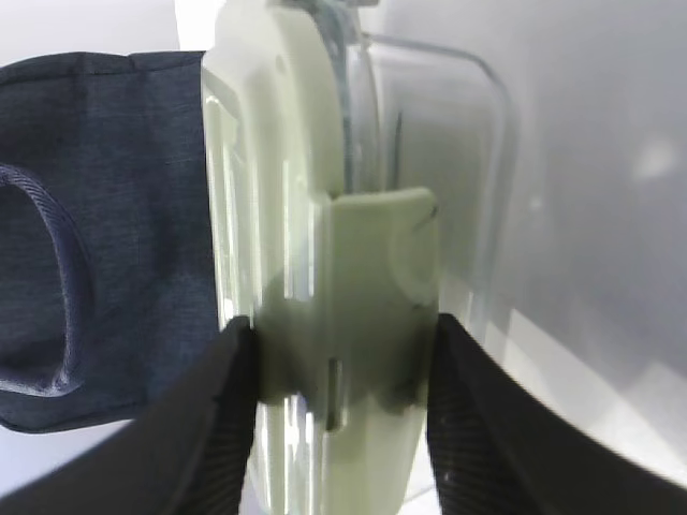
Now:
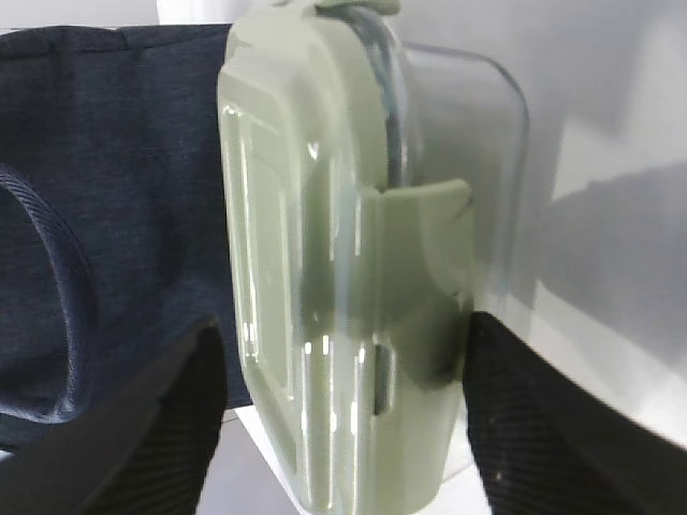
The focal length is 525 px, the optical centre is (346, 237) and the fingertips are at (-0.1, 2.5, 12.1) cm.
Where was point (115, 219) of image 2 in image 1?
[117, 219]
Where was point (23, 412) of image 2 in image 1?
[25, 387]
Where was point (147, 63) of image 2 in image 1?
[152, 84]
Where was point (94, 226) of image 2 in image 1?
[99, 225]
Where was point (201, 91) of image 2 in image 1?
[197, 108]
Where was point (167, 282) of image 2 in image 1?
[163, 277]
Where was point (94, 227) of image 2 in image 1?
[99, 226]
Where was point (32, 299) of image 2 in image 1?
[41, 289]
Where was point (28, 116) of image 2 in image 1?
[46, 128]
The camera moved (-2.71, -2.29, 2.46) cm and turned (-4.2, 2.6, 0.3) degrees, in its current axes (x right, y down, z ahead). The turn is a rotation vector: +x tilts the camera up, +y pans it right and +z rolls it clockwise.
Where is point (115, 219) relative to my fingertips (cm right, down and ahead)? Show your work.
In image 1: (117, 219)
Lens distortion: small
Without the rotation = (117, 219) rotated by (4.2, -2.6, -0.3) degrees = (87, 181)
Parallax in y = 181 - 219 = -38 px
Pixels from centre = 181 - 237 = -56 px
Depth = (focal length * move down - pixels from centre * move ahead) / parallax = (525 * (-2.29) - (-56) * 2.46) / (-38) = (-1202.25 - (-137.76)) / (-38) = -1064.49 / (-38) = 28.0 cm
Right of the camera: about -12.1 cm
Down from the camera: about -1.0 cm
Offset = (right, down, depth) - fingertips = (-12.1, -1.0, 28.0) - (-0.1, 2.5, 12.1) = (-12.0, -3.5, 15.9) cm
Between the fingers? no
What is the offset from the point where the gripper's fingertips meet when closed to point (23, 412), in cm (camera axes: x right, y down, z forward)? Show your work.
In image 1: (25, 387)
Lens distortion: small
Without the rotation = (25, 387) rotated by (4.2, -2.6, -0.3) degrees = (-2, 352)
Parallax in y = 352 - 412 = -60 px
Pixels from centre = 352 - 237 = 115 px
Depth = (focal length * move down - pixels from centre * move ahead) / parallax = (525 * (-2.29) - 115 * 2.46) / (-60) = (-1202.25 - 282.9) / (-60) = -1485.15 / (-60) = 24.8 cm
Right of the camera: about -15.1 cm
Down from the camera: about 8.1 cm
Offset = (right, down, depth) - fingertips = (-15.1, 8.1, 24.8) - (-0.1, 2.5, 12.1) = (-15.0, 5.6, 12.7) cm
Between the fingers? no
